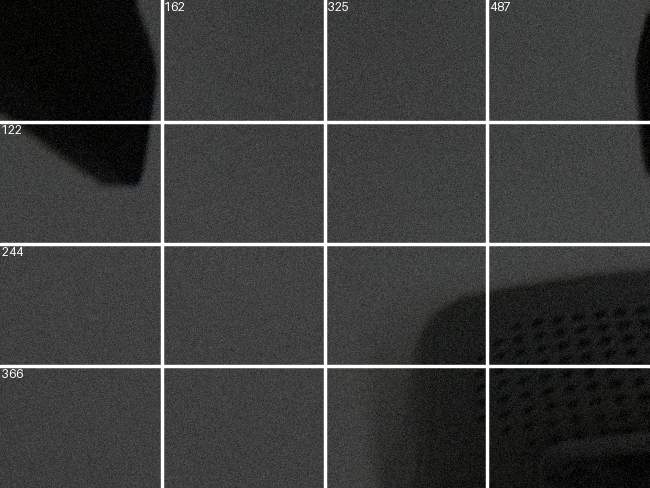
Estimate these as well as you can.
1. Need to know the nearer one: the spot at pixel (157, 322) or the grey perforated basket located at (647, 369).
It looks like the grey perforated basket located at (647, 369) is nearer.
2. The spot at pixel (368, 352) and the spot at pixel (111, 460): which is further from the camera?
The spot at pixel (111, 460) is more distant.
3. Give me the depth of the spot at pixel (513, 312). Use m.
Roughly 0.427 m from the viewpoint.
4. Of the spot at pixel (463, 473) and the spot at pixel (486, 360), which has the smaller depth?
The spot at pixel (463, 473) is nearer.
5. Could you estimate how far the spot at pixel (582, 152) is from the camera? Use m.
Approximately 0.398 m.
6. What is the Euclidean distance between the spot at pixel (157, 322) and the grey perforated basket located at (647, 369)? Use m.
The distance is about 0.274 m.
